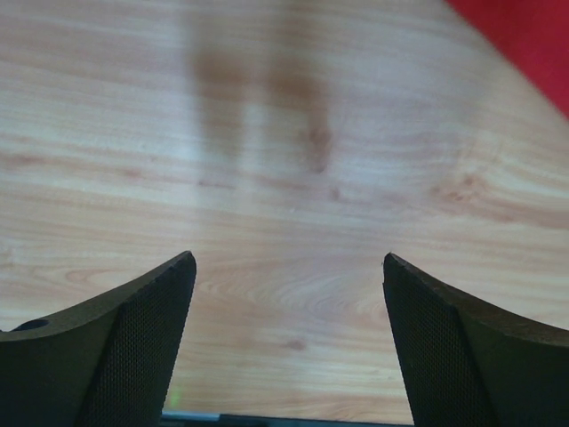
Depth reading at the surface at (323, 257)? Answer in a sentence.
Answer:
Relative to the camera, the surface at (323, 257) sits at a depth of 22.9 centimeters.
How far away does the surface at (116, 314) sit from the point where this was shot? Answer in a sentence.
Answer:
Seen from the camera, the surface at (116, 314) lies at a depth of 8.4 centimeters.
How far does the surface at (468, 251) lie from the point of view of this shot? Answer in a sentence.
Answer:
The surface at (468, 251) is at a depth of 23.1 centimeters.
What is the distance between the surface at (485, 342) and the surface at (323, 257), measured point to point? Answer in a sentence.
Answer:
Measured point to point, the surface at (485, 342) and the surface at (323, 257) are 15.9 centimeters apart.
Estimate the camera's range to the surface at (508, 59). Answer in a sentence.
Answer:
The depth of the surface at (508, 59) is 16.4 centimeters.
